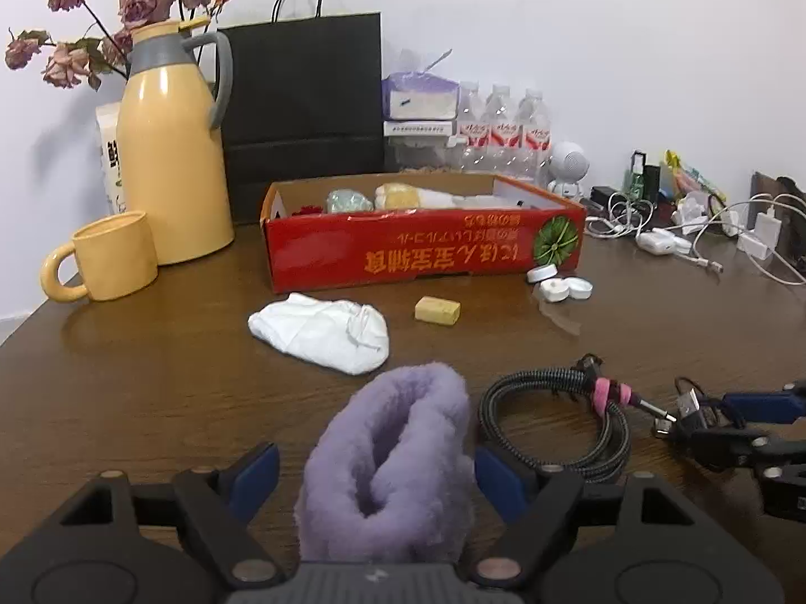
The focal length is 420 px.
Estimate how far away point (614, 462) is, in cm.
18.2
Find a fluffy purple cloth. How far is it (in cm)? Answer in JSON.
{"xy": [393, 465], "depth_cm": 12.4}
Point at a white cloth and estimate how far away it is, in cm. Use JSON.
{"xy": [320, 334], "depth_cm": 28.7}
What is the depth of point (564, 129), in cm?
68.4
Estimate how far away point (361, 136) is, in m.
0.570
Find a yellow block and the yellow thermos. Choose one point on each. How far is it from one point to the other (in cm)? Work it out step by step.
Yellow block: at (438, 310), depth ≈ 32.0 cm
Yellow thermos: at (175, 146), depth ≈ 40.1 cm
Difference in the image plane ≈ 34.5 cm
Depth difference = 40.1 − 32.0 = 8.1 cm
Total distance = √(difference in the image plane² + depth difference²) = √(34.5² + 8.1²) = 35.4 cm
